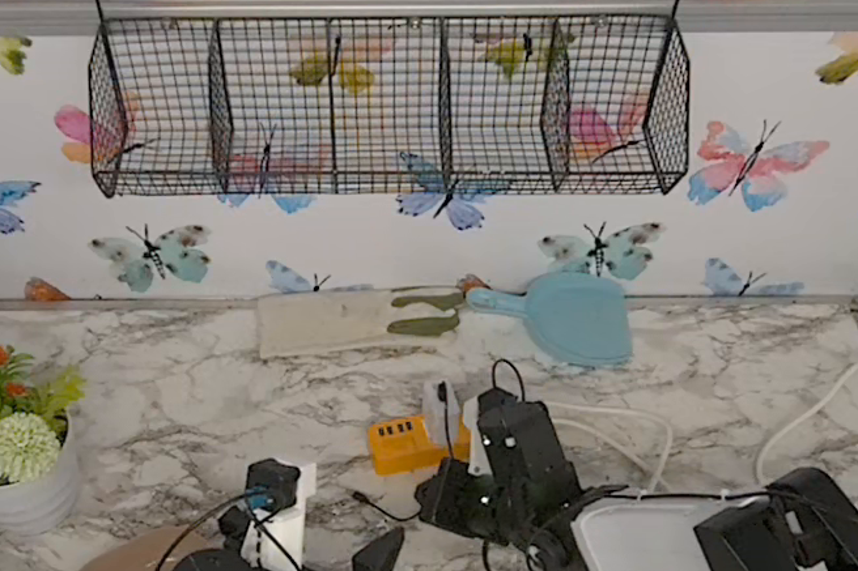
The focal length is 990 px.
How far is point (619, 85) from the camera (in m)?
0.99
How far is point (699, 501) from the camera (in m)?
0.66
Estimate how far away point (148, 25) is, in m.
0.94
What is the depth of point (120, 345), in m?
1.20
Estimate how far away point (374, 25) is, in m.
0.95
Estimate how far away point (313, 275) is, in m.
1.25
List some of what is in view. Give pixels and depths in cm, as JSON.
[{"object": "white cloth with green print", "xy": [301, 324], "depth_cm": 120.4}, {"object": "teal dustpan", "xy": [580, 318], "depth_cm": 122.0}]
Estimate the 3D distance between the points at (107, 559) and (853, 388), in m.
0.85
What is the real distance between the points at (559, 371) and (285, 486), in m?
0.56
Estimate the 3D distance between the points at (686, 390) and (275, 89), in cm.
57.7
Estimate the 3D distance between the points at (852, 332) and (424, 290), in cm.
52.7
